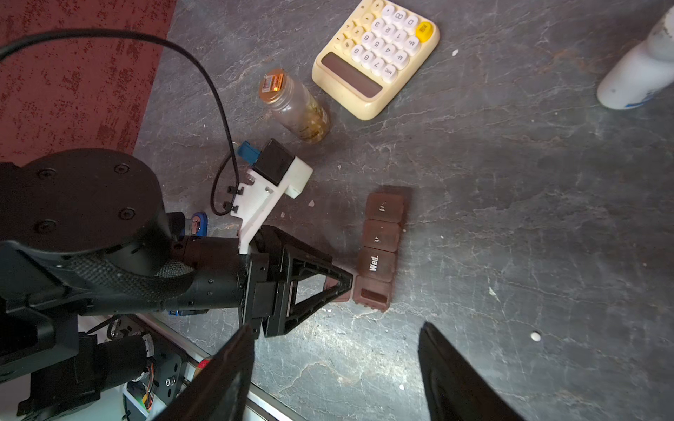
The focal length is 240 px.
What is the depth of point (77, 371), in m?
0.295
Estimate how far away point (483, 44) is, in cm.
26.4
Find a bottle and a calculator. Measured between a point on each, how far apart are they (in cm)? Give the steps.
Bottle: at (286, 97), depth ≈ 25.6 cm
Calculator: at (384, 40), depth ≈ 29.4 cm
Offset across the image ≈ 14.1 cm
Depth offset = 29.4 - 25.6 = 3.8 cm
Distance = √(offset across the image² + depth offset²) = √(14.1² + 3.8²) = 14.6 cm
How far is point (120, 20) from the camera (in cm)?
55.0
